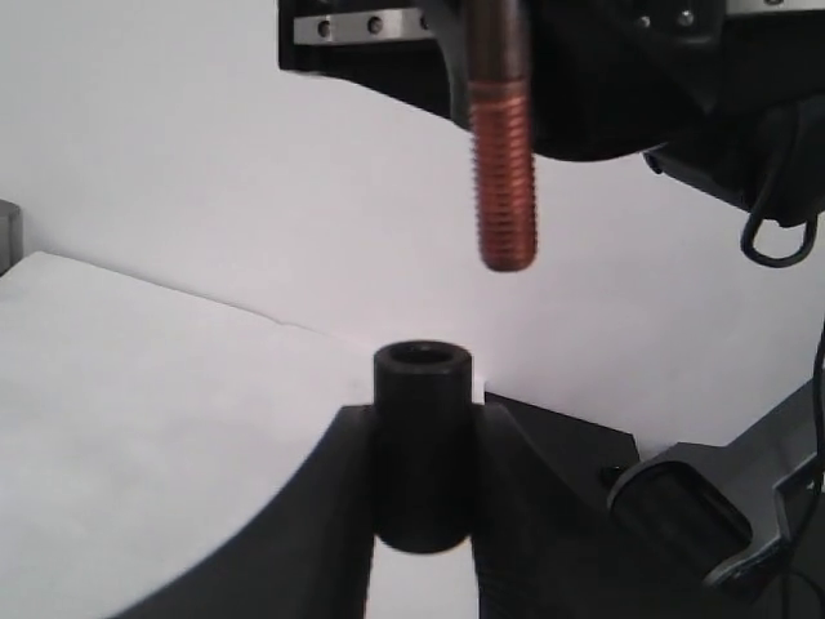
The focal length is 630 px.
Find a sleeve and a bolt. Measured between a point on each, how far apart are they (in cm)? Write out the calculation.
Sleeve: at (423, 445), depth ≈ 10.5 cm
Bolt: at (499, 155), depth ≈ 10.2 cm
Offset in the image plane ≈ 4.9 cm
Depth offset = 10.5 - 10.2 = 0.3 cm
Straight-line distance = sqrt(offset in the image plane^2 + depth offset^2) = sqrt(4.9^2 + 0.3^2) = 4.9 cm
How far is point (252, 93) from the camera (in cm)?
65.6
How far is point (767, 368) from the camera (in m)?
0.707
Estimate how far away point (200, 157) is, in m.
0.696
